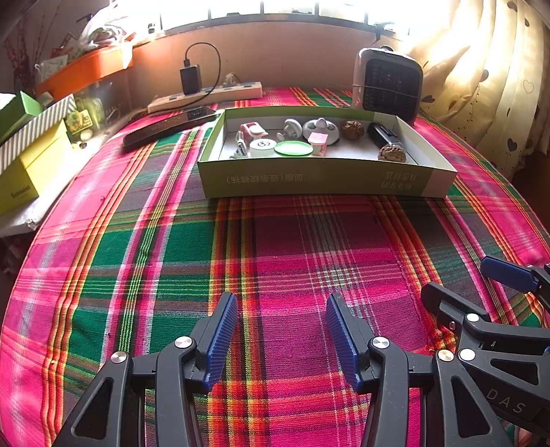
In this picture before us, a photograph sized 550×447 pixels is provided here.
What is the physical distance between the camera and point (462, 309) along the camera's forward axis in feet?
0.272

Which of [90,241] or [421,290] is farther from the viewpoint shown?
[90,241]

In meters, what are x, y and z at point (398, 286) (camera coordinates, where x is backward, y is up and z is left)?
(-0.128, -0.040, -0.080)

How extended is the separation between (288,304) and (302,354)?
3.0 centimetres

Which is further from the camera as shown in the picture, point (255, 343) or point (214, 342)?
point (255, 343)

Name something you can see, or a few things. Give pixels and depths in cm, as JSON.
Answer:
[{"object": "cream power strip", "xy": [211, 98], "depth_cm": 41.7}, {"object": "flat round green lid", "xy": [293, 148], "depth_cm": 18.3}]

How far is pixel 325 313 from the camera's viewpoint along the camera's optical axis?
0.117 m

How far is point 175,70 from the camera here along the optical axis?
0.485 m

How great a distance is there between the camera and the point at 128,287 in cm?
13.1

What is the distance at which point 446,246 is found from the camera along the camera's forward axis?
0.495 ft

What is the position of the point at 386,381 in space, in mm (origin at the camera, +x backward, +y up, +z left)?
(-50, -47, -33)

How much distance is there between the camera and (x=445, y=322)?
0.088 m

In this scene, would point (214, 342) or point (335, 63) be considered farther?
point (335, 63)

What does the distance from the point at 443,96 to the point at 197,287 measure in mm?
785

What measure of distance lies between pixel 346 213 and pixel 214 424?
6.67 inches

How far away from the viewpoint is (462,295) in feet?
0.387

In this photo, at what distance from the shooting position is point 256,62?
1.626ft

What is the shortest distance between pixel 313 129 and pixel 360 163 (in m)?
0.110
